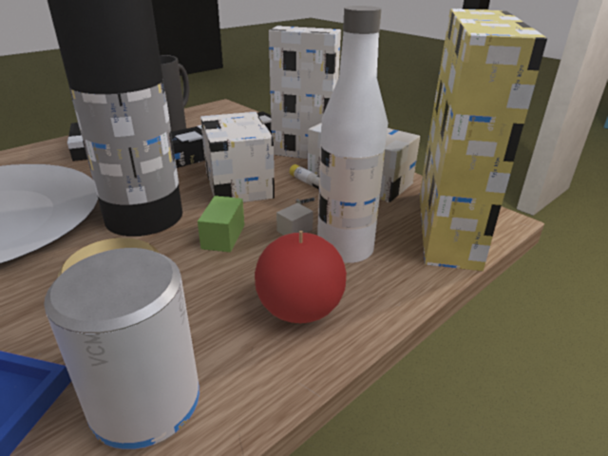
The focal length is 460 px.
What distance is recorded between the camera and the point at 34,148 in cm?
70.5

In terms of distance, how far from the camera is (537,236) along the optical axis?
1.766 ft

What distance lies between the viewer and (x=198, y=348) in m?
0.367

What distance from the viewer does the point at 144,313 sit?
9.62 inches

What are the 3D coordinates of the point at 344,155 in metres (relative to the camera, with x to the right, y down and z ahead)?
(0.036, -0.064, 0.405)

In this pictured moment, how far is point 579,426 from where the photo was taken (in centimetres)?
103.0

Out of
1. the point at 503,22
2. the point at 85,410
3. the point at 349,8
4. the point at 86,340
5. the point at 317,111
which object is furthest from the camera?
the point at 317,111

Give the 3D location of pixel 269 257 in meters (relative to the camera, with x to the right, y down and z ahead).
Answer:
(-0.028, 0.024, 0.365)

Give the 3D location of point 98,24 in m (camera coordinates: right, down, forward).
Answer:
(-0.174, -0.172, 0.389)

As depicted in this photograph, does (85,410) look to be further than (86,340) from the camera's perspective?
Yes

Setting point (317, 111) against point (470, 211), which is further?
point (317, 111)

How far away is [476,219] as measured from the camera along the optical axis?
16.85 inches

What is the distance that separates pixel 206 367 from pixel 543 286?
4.512 ft

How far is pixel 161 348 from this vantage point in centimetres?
26.1

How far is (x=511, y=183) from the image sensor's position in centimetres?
205.5

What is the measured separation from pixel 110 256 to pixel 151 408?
0.095 meters

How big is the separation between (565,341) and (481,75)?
1.137 meters

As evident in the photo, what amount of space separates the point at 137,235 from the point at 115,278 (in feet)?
0.812

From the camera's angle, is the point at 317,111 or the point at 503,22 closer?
the point at 503,22

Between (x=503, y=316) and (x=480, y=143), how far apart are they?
1080mm

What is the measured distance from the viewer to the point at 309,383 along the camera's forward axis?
1.113 feet

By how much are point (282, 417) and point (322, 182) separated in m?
0.215

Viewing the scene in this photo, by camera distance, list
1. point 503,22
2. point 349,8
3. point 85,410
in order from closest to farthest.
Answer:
point 85,410 → point 349,8 → point 503,22
